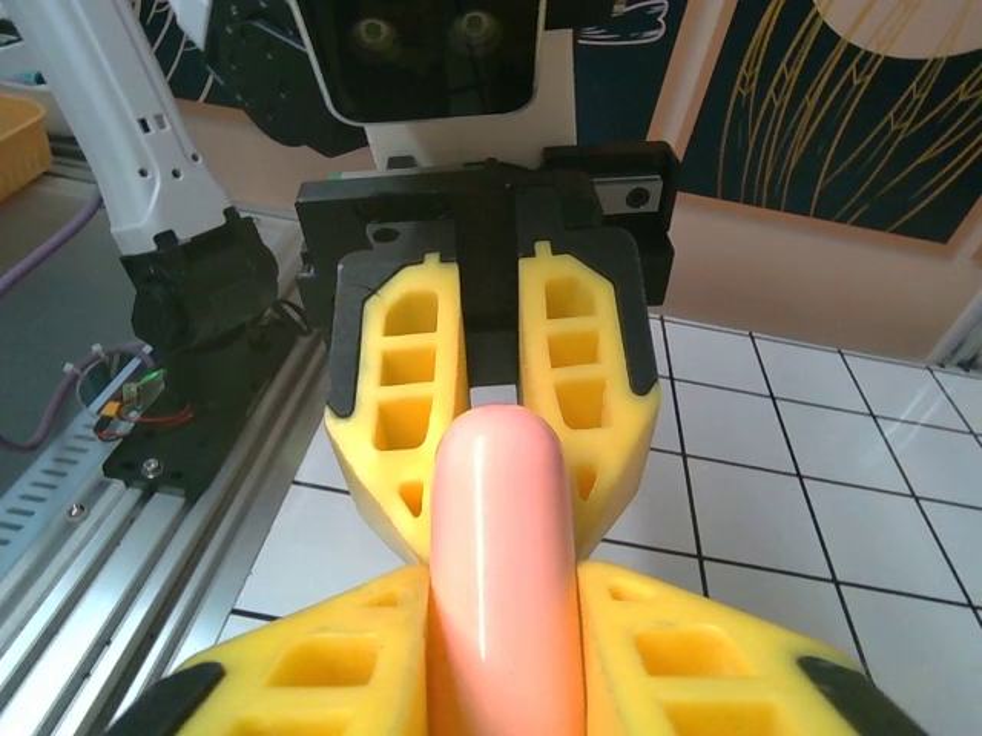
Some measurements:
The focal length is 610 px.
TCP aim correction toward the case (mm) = left: 0 / up: 13
